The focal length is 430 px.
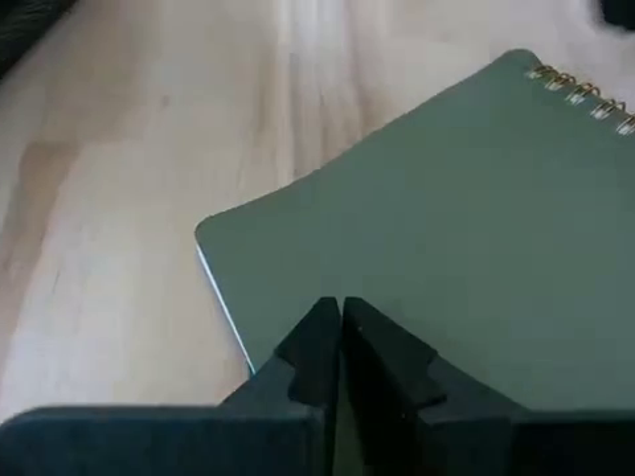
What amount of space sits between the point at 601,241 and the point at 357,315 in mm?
80

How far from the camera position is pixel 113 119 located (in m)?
0.151

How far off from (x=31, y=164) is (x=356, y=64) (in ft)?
0.406

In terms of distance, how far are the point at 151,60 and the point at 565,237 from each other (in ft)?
0.519

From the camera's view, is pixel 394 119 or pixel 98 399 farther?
pixel 394 119

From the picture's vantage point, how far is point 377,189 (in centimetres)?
13.5

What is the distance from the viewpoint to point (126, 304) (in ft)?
0.400

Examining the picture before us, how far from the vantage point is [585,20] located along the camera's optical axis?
0.616 feet

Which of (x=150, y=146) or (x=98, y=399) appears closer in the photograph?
(x=98, y=399)

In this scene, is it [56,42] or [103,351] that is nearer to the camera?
[103,351]

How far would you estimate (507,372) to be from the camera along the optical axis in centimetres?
10.7

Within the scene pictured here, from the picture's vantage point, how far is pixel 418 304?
115 millimetres

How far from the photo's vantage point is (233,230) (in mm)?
128

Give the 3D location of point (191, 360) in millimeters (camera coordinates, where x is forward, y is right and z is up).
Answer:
(116, -35, -34)

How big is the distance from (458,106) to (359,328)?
10.1cm

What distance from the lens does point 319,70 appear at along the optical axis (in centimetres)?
16.7

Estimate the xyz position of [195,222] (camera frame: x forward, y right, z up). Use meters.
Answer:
(0.135, -0.039, 0.005)
